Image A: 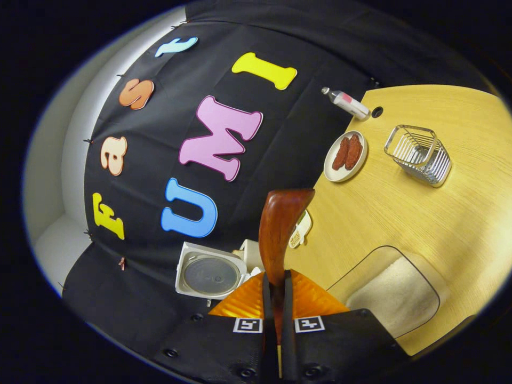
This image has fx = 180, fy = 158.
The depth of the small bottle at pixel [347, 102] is 41.1 centimetres.
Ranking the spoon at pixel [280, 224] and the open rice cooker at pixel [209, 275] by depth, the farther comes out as the open rice cooker.
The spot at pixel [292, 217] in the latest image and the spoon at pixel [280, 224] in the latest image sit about 0.8 centimetres from each other.
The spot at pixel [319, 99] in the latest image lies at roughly 62.6 centimetres from the camera.
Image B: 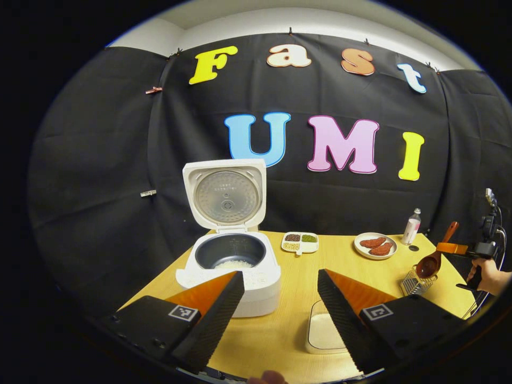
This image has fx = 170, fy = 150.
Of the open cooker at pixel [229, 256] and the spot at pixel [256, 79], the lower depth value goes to the open cooker at pixel [229, 256].
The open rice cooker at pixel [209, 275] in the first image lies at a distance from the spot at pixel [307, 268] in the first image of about 32.4 centimetres.
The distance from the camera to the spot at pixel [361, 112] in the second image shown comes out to 61.6 centimetres.
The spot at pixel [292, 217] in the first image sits 9.5 centimetres from the camera.
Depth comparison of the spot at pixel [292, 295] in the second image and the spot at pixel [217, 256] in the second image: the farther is the spot at pixel [217, 256] in the second image.
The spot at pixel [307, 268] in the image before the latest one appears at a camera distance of 48.8 centimetres.
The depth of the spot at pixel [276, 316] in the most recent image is 32.2 centimetres.
